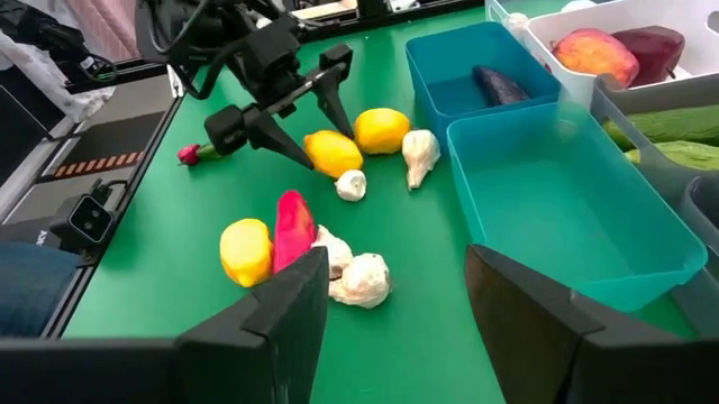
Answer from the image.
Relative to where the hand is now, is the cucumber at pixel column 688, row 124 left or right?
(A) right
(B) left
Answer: (A)
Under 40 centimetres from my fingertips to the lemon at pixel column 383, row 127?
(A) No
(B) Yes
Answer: (B)
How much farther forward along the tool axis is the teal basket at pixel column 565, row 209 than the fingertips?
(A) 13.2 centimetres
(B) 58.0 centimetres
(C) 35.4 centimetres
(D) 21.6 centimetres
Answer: (D)
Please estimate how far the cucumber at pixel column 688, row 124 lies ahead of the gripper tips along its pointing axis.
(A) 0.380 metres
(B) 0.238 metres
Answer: (B)
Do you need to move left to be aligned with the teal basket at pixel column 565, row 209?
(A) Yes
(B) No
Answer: (B)
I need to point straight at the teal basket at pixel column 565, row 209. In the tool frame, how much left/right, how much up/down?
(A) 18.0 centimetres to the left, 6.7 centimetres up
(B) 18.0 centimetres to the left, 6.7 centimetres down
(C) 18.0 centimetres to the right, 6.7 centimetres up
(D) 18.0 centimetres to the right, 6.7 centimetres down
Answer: (D)
